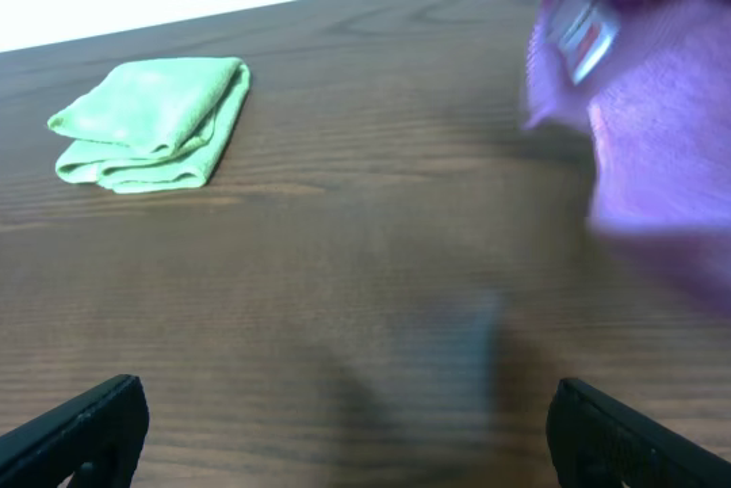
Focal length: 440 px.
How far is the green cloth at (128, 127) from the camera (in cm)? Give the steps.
Actual size ≈ 14.8 cm
Endpoints: (58, 133), (236, 118)
Size in the image = sqrt((236 - 58)^2 + (133 - 118)^2) = 179 px
Distance from the camera = focal length * actual size / size in the image = 440 * 14.8 / 179 = 36.4 cm
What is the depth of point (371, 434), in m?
0.203
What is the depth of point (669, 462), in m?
0.061
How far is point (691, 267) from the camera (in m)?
0.229
